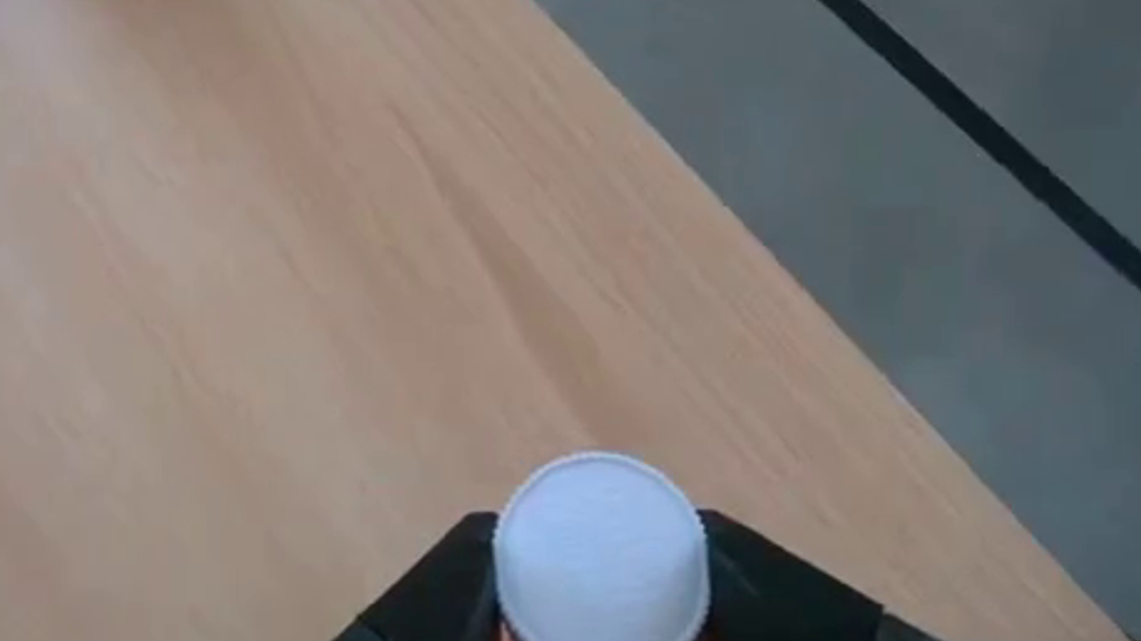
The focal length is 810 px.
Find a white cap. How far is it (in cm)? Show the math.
Location: (600, 542)
Opposite edges: (498, 581), (704, 566)
Apparent span = sqrt((704 - 498)^2 + (581 - 566)^2) = 207 px
Real span ≈ 2.4 cm
Distance = focal length * real span / apparent span = 810 * 2.4 / 207 = 9.4 cm
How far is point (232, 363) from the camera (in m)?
0.160
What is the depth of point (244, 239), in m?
0.169
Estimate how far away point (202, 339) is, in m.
0.161
